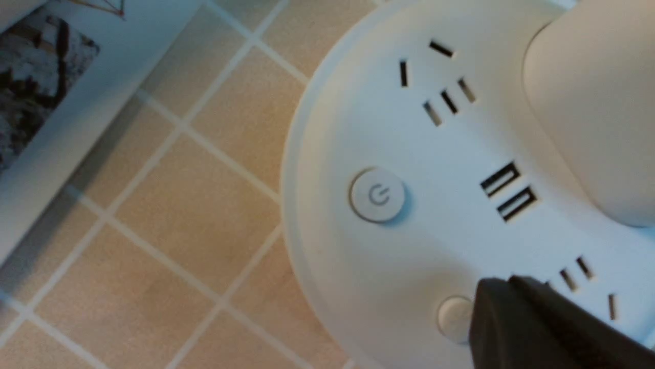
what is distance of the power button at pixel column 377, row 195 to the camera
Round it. 13 centimeters or so.
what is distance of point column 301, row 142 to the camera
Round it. 13 centimeters or so.
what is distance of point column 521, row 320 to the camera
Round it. 10 centimeters or so.
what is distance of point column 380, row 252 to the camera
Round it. 13 centimeters or so.
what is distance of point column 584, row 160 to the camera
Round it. 13 centimeters or so.
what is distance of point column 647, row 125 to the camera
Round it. 10 centimeters or so.
